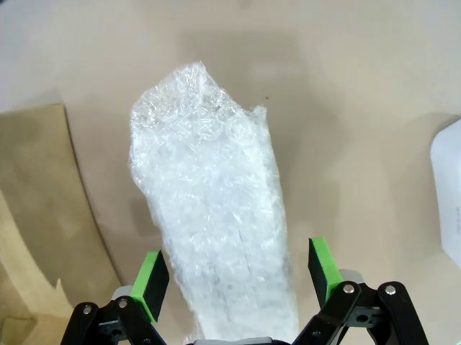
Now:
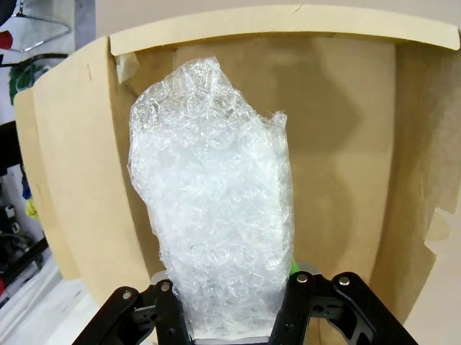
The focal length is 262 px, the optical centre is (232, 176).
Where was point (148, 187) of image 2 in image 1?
moved
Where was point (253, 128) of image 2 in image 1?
moved
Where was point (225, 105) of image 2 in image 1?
moved
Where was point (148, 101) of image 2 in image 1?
moved
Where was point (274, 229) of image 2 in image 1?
moved
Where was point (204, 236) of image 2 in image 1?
moved
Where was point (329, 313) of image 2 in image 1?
on the gripper
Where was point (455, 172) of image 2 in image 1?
[31, 247]
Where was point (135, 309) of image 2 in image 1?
on the gripper
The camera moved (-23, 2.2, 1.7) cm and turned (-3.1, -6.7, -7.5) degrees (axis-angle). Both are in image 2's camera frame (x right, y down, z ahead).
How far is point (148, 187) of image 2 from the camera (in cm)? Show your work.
Same point in image 1: it moved, so can't triangulate
Estimated depth ≈ 9.2 cm
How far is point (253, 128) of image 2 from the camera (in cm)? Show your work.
Same point in image 1: it moved, so can't triangulate
Estimated depth ≈ 8.5 cm
